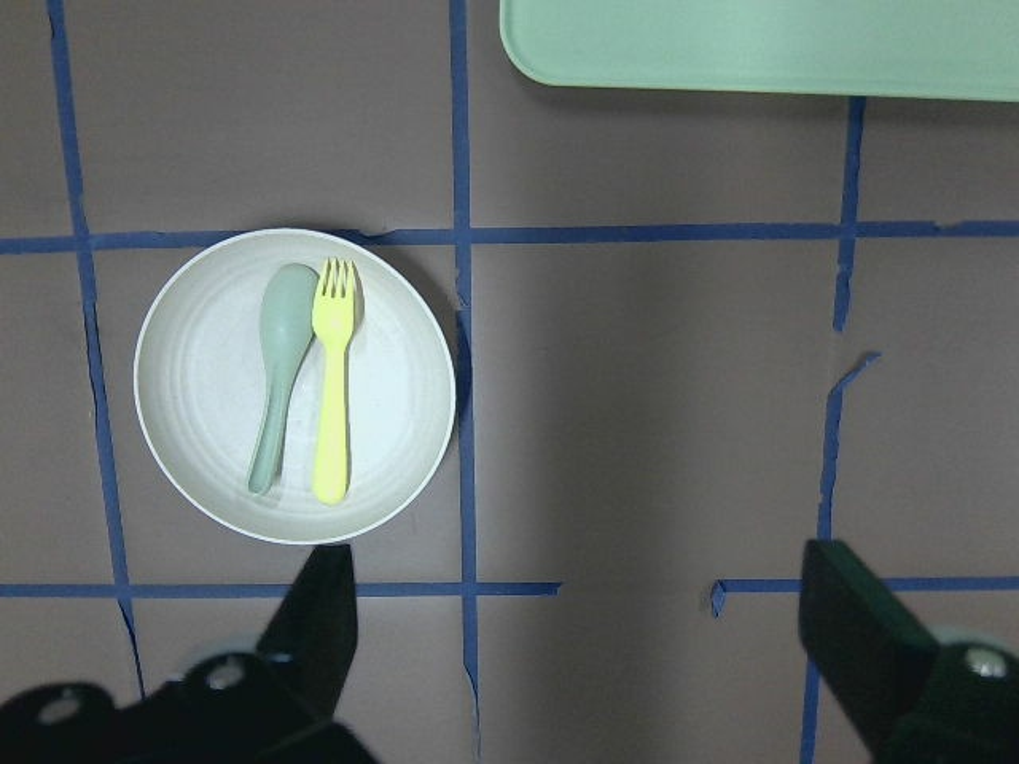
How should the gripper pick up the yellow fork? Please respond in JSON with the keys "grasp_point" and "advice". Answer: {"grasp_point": "handle", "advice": "Close the fingers gently across the narrow width of the handle and lift straight up, taking care not to disturb the utensil beside it."}
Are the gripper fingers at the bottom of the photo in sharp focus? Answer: No, the gripper fingers appear blurred.
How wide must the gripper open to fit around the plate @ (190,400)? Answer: 20.2 cm
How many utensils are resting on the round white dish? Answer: There are two utensils resting on the round white dish.
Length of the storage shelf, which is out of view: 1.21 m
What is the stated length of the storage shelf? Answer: The stated length of the storage shelf is 1.21 m.
